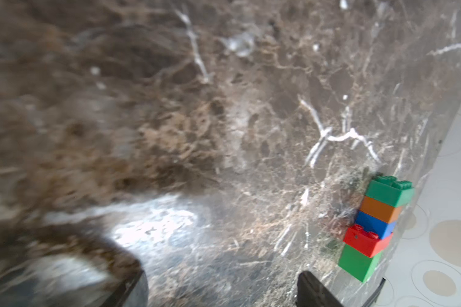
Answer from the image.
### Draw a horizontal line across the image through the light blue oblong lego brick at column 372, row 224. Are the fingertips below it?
yes

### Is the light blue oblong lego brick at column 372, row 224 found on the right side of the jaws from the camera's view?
yes

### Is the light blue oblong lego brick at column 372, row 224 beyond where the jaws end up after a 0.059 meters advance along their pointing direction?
yes

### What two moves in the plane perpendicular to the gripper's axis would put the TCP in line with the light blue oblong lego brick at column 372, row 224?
0.183 meters to the right, 0.081 meters down

